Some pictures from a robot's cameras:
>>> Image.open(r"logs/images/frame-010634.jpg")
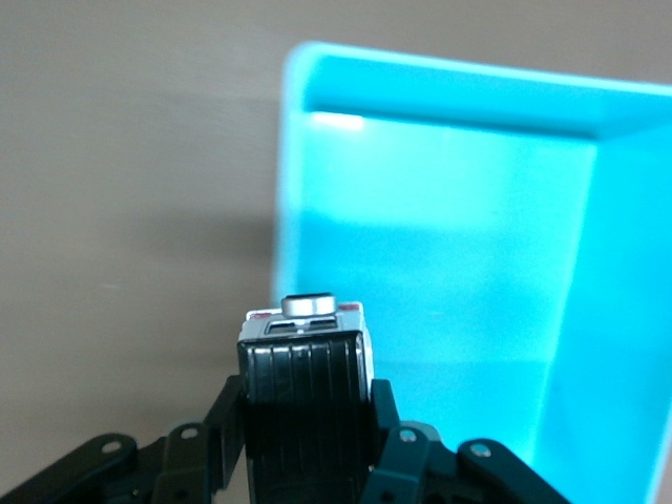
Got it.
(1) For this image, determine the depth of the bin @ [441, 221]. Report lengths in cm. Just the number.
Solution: 30.9
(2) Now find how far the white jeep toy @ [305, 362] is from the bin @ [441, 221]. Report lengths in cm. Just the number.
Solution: 20.2
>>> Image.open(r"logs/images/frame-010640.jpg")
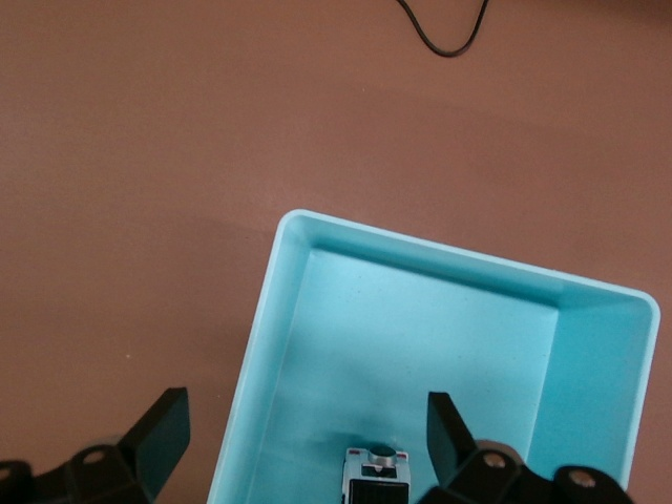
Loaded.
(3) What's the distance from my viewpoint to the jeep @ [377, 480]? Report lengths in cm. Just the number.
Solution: 29.4
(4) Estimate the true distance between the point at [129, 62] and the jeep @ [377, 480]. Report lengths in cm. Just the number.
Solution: 42.1
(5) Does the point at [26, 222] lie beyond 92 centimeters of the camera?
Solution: Nope.
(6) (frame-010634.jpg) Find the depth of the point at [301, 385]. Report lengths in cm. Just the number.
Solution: 13.9
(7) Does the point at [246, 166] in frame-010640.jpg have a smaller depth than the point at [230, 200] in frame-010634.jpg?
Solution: Nope.
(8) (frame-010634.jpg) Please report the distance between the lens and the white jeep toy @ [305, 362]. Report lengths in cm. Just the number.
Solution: 13.9
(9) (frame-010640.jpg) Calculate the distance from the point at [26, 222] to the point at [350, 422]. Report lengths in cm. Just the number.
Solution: 34.5
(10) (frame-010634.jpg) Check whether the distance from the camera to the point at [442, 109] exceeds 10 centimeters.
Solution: Yep.
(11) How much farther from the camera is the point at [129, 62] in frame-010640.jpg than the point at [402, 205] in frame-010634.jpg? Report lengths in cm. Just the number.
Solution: 7.6
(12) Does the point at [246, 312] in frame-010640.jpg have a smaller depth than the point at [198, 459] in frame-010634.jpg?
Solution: Nope.
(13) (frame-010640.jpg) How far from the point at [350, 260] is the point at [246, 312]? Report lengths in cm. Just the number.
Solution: 10.2
